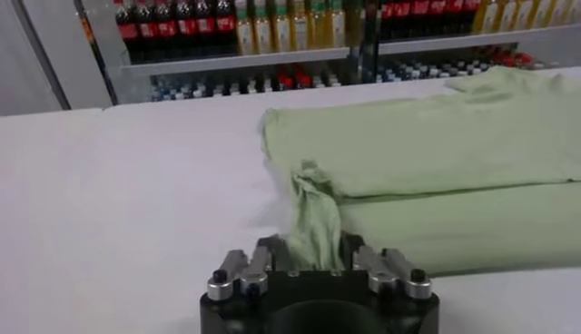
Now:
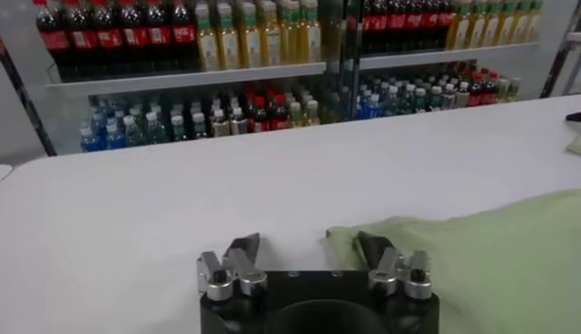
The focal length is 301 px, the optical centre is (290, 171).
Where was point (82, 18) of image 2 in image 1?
[147, 13]
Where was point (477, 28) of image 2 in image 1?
[507, 11]
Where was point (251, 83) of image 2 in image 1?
[282, 66]
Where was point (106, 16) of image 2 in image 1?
[165, 11]
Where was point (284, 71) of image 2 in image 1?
[311, 55]
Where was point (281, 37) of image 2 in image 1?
[308, 25]
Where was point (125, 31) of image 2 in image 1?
[179, 22]
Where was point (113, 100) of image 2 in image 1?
[170, 81]
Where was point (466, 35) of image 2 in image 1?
[495, 19]
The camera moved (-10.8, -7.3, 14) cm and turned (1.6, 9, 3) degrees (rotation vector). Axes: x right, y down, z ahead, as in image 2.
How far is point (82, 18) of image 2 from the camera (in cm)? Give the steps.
Match in image 1: (147, 13)
Lens distortion: small
Corrected for the turn = (147, 13) rotated by (-1.6, -9, -3) degrees = (78, 19)
Parallax in x = 78 − 82 = -4 px, too small to triangulate
Estimated depth ≈ 84.7 cm
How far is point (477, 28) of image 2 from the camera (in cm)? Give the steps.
Match in image 1: (507, 11)
Lens distortion: small
Corrected for the turn = (507, 11) rotated by (-1.6, -9, -3) degrees = (432, 26)
Parallax in x = 432 − 477 = -45 px
Pixels from centre = 432 − 290 = 142 px
Depth = (focal length × move right − pixels from centre × move ahead) ÷ parallax = (301 × (-10.8) − 142 × 14) ÷ (-45) = (-3250.8 − 1988) ÷ (-45) = -5238.8 ÷ (-45) = 116.4 cm
